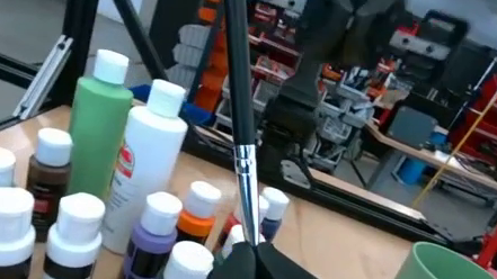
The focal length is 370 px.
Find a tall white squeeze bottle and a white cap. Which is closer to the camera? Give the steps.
Tall white squeeze bottle: pixel (154, 132), depth ≈ 29.5 cm
White cap: pixel (189, 264), depth ≈ 22.1 cm
Comparison: 22.1 < 29.5
Closer: white cap
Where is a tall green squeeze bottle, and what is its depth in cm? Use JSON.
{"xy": [103, 97], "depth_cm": 31.5}
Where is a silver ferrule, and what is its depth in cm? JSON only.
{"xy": [245, 152], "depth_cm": 10.4}
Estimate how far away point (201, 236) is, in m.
0.314
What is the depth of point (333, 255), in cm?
50.0
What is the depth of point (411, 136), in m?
2.033
